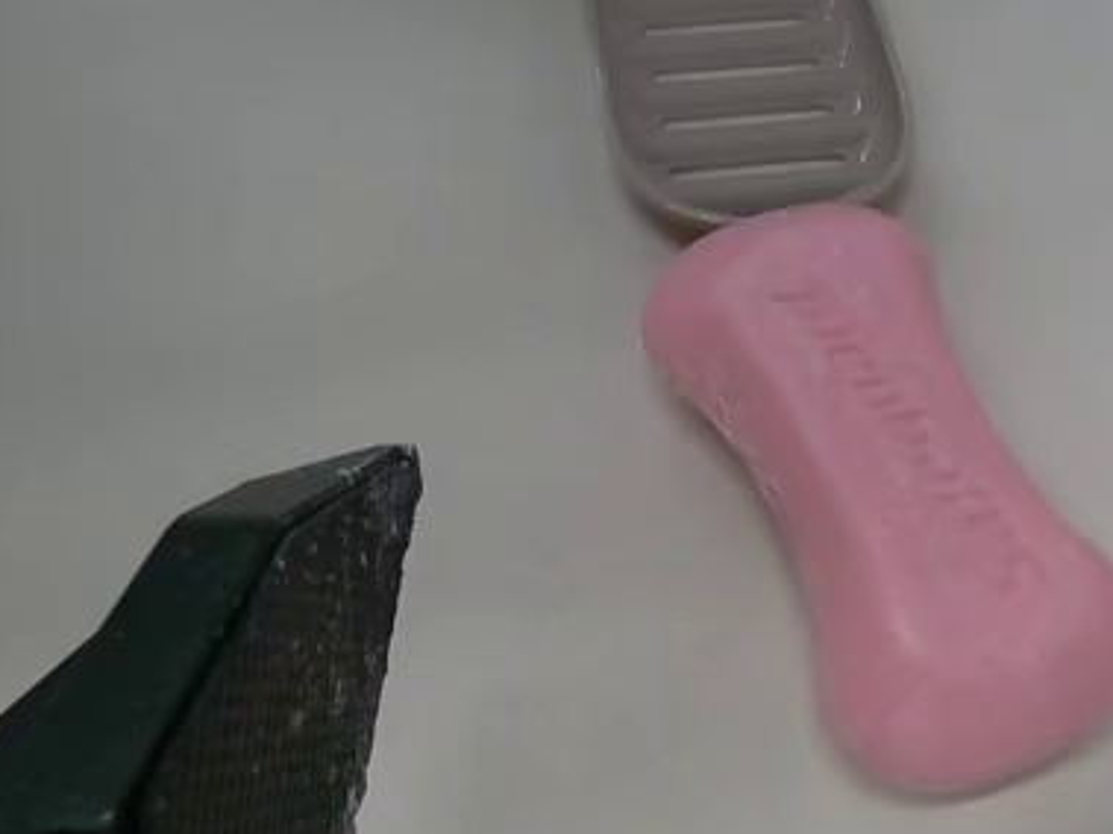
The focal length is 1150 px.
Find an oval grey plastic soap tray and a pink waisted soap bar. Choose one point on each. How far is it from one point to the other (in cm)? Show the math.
Oval grey plastic soap tray: at (744, 27), depth ≈ 21.2 cm
Pink waisted soap bar: at (897, 494), depth ≈ 14.5 cm
Offset across the image ≈ 8.2 cm
Depth offset = 21.2 - 14.5 = 6.7 cm
Straight-line distance = √(offset across the image² + depth offset²) = √(8.2² + 6.7²) = 10.6 cm
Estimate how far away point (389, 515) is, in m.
0.099
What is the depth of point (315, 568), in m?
0.076
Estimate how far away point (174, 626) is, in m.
0.065
